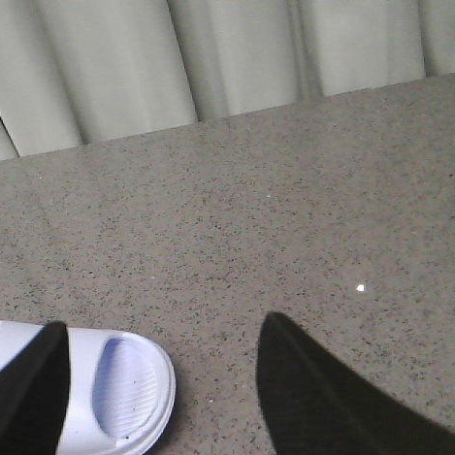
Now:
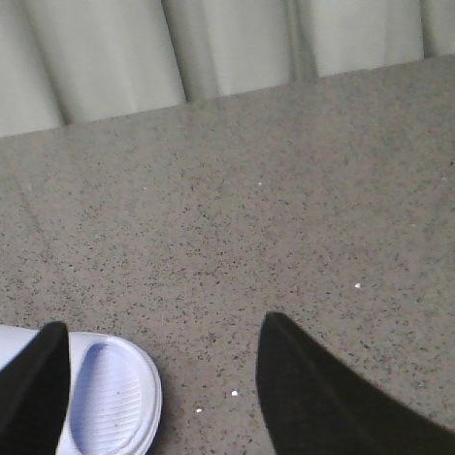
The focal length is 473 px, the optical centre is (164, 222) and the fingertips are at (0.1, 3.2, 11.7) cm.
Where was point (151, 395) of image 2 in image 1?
[166, 383]
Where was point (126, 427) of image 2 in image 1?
[143, 410]
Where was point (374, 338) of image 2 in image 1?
[376, 335]
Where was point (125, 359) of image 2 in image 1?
[140, 352]
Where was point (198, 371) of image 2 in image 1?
[210, 366]
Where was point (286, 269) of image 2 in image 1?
[293, 273]
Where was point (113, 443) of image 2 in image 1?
[132, 425]
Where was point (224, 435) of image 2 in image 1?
[235, 422]
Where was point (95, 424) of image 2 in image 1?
[115, 410]
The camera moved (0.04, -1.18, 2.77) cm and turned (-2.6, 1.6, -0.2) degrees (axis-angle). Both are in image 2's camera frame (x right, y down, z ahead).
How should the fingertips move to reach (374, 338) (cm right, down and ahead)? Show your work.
Same point in image 1: (376, 335)
Lens distortion: small
With the camera's turn undone = (376, 335) rotated by (2.6, -1.6, 0.2) degrees = (358, 312)
Shift in y = 312 - 338 = -26 px
Pixels from centre = 312 - 222 = 90 px
Depth = (focal length * move down - pixels from centre * move ahead) / shift = (473 * (-1.18) - 90 * 2.77) / (-26) = (-558.14 - 249.3) / (-26) = -807.44 / (-26) = 31.1 cm
Right of the camera ~ 13.6 cm
Down from the camera ~ 7.5 cm
Offset = (right, down, depth) - fingertips = (13.6, 7.5, 31.1) - (0.1, 3.2, 11.7) = (13.5, 4.3, 19.4) cm
Would closing now pinch that exact spot? no
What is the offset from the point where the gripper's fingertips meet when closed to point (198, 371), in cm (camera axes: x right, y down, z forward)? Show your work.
Same point in image 1: (210, 366)
Lens distortion: small
With the camera's turn undone = (210, 366) rotated by (2.6, -1.6, 0.2) degrees = (196, 343)
Shift in y = 343 - 371 = -28 px
Pixels from centre = 343 - 222 = 121 px
Depth = (focal length * move down - pixels from centre * move ahead) / shift = (473 * (-1.18) - 121 * 2.77) / (-28) = (-558.14 - 335.17) / (-28) = -893.31 / (-28) = 31.9 cm
Right of the camera = (x - centre x) * depth / focal length = (198 - 164) * 31.9 / 473 = 2.3 cm
Down from the camera = (y - centre y) * depth / focal length = (371 - 222) * 31.9 / 473 = 10.0 cm
Offset = (right, down, depth) - fingertips = (2.3, 10.0, 31.9) - (0.1, 3.2, 11.7) = (2.2, 6.8, 20.2) cm
Would closing now pinch that exact spot? no
